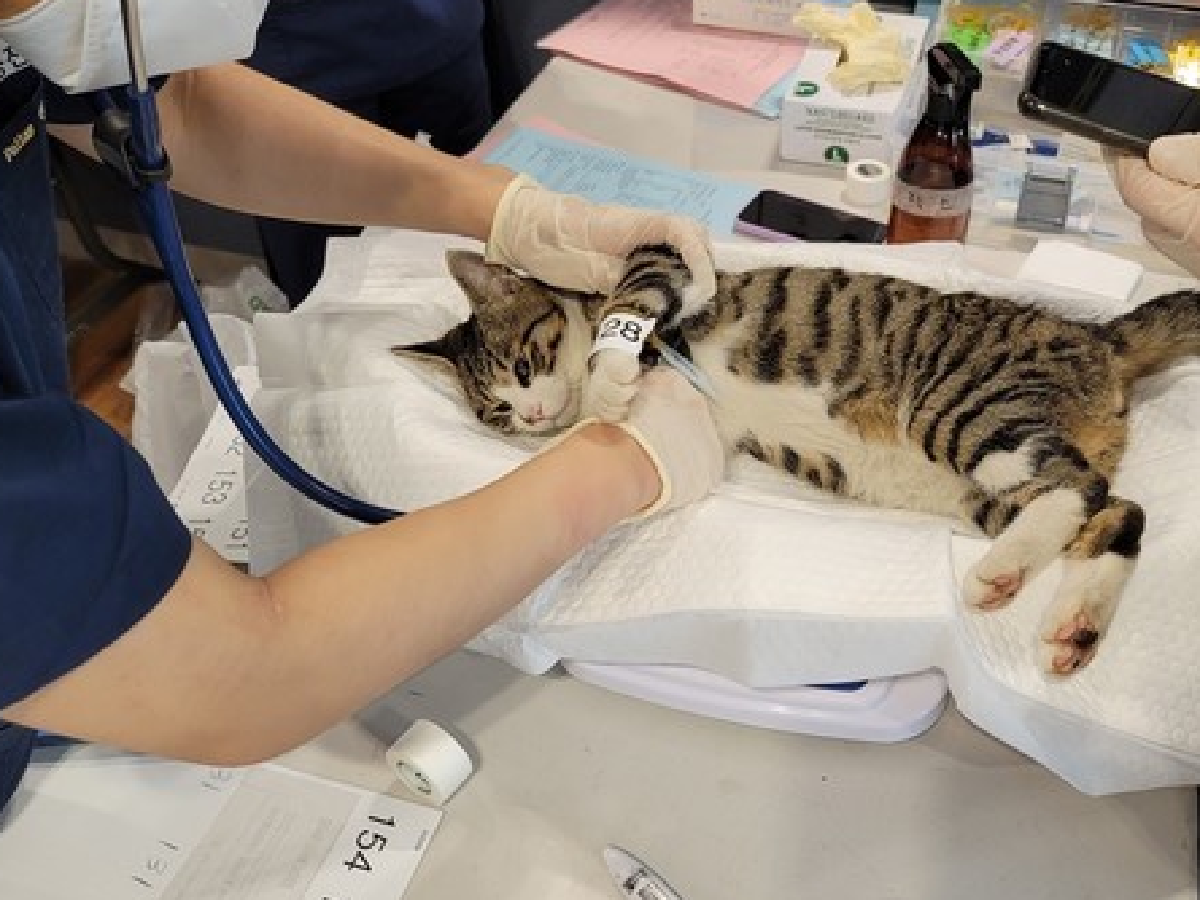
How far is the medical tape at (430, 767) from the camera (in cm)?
69.0
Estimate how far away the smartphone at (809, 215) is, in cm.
115.3
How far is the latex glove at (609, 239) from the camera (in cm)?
96.3
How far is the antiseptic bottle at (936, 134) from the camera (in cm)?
104.2
